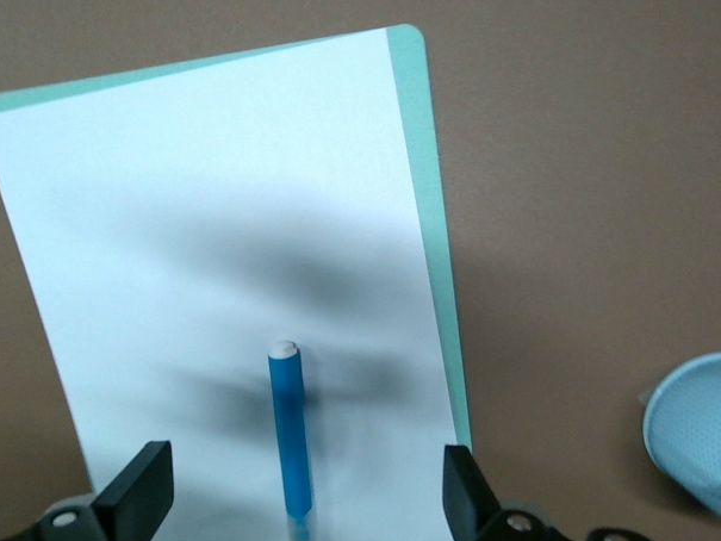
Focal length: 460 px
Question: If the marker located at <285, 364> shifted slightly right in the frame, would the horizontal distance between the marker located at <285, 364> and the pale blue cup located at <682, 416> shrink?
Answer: yes

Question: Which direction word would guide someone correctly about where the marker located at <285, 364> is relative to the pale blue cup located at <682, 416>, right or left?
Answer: left

